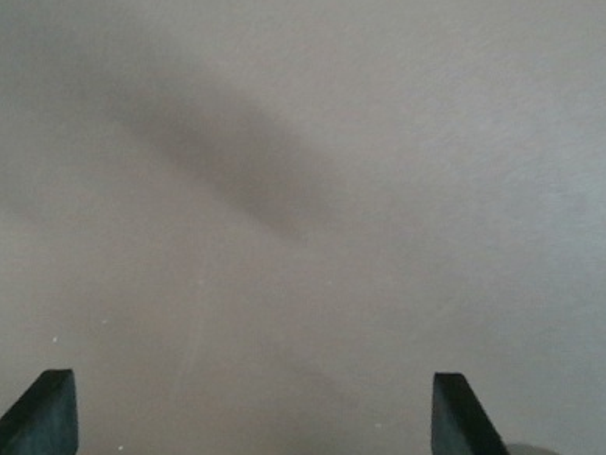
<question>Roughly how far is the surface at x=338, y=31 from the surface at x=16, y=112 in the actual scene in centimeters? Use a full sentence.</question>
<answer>The estimated distance from the surface at x=16, y=112 to the surface at x=338, y=31 is 12.7 centimetres.</answer>
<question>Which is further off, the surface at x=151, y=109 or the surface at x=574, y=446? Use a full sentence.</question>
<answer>For the surface at x=151, y=109 versus the surface at x=574, y=446, the deeper object is the surface at x=574, y=446.</answer>
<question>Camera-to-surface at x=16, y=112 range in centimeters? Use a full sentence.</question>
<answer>The camera sees the surface at x=16, y=112 at a depth of 22.7 centimetres.</answer>
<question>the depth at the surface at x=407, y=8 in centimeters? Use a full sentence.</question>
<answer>Looking through the camera, the surface at x=407, y=8 is about 21.5 centimetres away.</answer>
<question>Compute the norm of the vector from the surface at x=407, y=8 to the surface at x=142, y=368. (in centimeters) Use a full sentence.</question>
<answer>In the real scene, the surface at x=407, y=8 and the surface at x=142, y=368 are separated by 18.3 centimetres, point to point.</answer>
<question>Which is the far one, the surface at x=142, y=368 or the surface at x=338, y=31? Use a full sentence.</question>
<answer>For the surface at x=142, y=368 versus the surface at x=338, y=31, the deeper object is the surface at x=142, y=368.</answer>
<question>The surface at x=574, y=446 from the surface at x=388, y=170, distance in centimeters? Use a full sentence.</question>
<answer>In the real scene, the surface at x=574, y=446 and the surface at x=388, y=170 are separated by 15.4 centimetres, point to point.</answer>
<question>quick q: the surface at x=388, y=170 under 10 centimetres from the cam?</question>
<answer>no</answer>
